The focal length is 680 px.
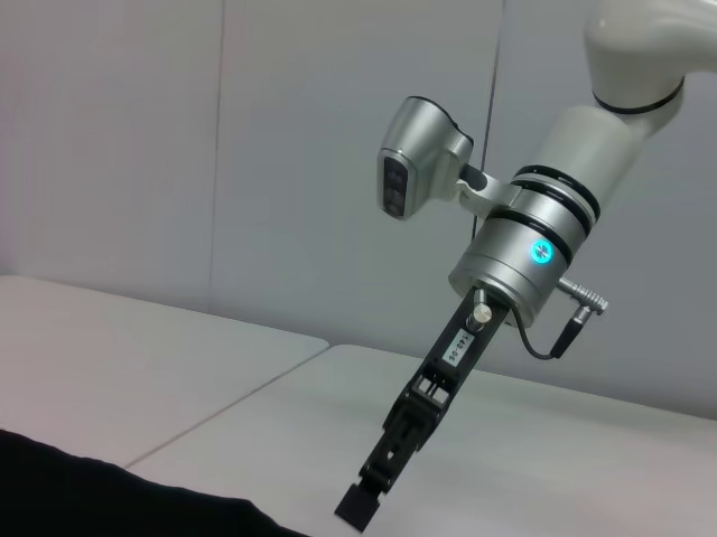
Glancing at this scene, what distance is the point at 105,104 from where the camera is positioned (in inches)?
40.36

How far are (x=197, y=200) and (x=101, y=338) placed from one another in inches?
10.04

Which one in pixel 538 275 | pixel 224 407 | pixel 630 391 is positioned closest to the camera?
pixel 538 275

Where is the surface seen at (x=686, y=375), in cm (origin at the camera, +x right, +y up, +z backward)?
(39.6, -12.2, -81.6)

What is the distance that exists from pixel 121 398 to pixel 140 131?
18.93 inches

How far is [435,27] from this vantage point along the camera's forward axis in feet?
2.79

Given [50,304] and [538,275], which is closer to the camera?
[538,275]

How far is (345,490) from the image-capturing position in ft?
1.80

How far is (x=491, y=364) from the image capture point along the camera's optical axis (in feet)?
2.94

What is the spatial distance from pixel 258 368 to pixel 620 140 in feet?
1.61

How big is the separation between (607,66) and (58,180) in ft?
2.90

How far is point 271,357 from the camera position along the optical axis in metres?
0.85

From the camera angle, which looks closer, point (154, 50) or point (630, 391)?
point (630, 391)

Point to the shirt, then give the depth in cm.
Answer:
(100, 492), 50.2 cm

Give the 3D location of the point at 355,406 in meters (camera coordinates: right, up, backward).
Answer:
(0.005, -0.141, -0.719)

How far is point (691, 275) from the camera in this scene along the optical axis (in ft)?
2.62

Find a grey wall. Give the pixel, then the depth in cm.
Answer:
(223, 147), 97.8 cm

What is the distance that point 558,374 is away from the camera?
86.9 centimetres

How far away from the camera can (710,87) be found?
0.76 meters
